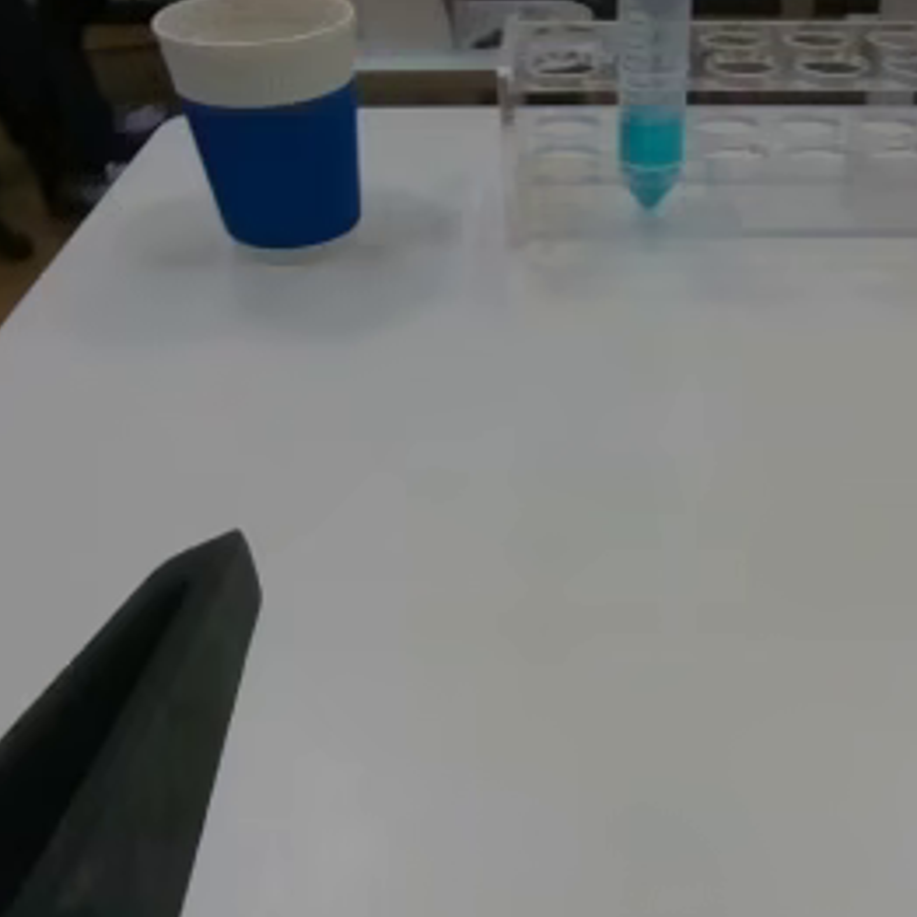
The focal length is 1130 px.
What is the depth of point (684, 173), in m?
0.518
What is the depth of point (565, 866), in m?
0.265
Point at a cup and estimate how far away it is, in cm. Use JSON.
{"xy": [260, 47], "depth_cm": 41.4}
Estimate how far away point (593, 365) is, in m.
0.423
